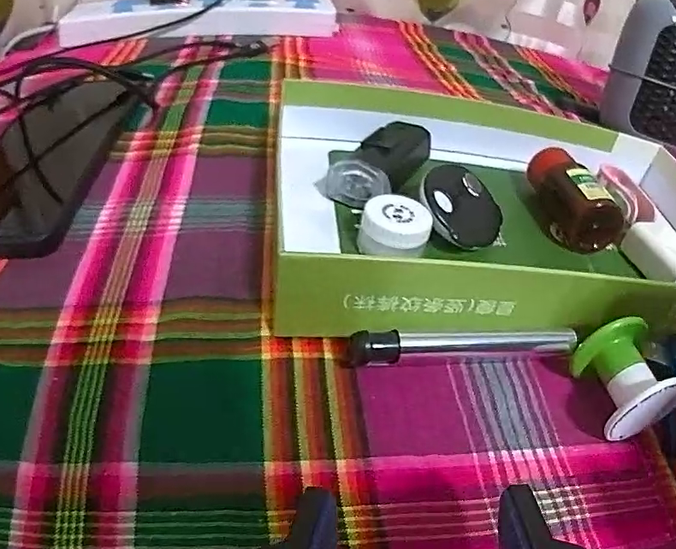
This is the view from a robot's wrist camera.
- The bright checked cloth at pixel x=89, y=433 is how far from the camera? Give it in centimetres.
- Around 13.9 cm
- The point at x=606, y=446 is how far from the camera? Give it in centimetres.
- Around 15.4 cm
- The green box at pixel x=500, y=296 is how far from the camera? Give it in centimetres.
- Around 16.8 cm
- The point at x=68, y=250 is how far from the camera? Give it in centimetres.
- Around 19.7 cm
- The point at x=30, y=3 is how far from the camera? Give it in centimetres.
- Around 43.1 cm
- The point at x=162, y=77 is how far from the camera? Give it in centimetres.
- Around 33.7 cm
